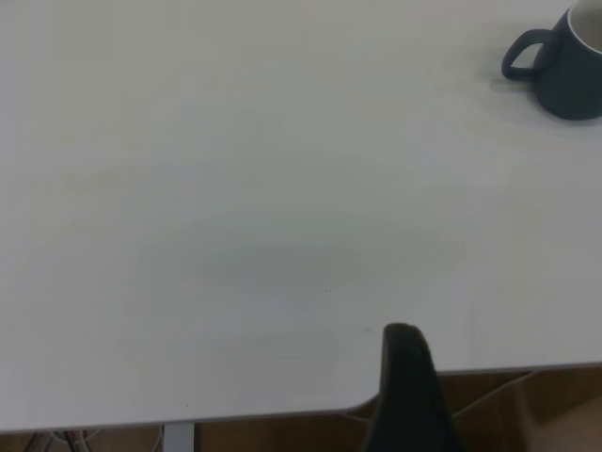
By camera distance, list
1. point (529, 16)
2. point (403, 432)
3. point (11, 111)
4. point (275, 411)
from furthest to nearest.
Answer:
point (529, 16) > point (11, 111) > point (275, 411) > point (403, 432)

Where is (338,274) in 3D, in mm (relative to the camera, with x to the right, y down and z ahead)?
(27, 36, 498)

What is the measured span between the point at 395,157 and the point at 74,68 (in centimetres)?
33.6

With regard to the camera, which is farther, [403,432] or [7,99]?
[7,99]

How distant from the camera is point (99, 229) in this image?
20.19 inches

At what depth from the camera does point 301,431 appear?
47.67 inches

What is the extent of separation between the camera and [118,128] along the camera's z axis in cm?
55.8

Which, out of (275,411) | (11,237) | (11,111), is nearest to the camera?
(275,411)

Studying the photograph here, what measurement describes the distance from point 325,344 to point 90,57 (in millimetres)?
380

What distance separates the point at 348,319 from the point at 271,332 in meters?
0.065

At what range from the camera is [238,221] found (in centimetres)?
51.8

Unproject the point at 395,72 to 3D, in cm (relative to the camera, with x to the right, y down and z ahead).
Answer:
(9.0, -16.5, 59.3)

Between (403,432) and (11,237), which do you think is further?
(11,237)

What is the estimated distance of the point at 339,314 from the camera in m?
0.482

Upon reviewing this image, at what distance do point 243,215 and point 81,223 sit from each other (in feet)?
0.468

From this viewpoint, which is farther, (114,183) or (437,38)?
(437,38)

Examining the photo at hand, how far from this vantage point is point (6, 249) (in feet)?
1.654

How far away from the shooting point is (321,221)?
1.703ft

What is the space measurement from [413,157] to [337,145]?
0.074m

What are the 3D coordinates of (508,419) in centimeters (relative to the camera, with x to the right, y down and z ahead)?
(45.7, 42.5, 132.3)

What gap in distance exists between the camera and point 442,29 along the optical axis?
24.34 inches

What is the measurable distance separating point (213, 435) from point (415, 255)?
86.1cm

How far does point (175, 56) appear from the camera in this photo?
1.960ft
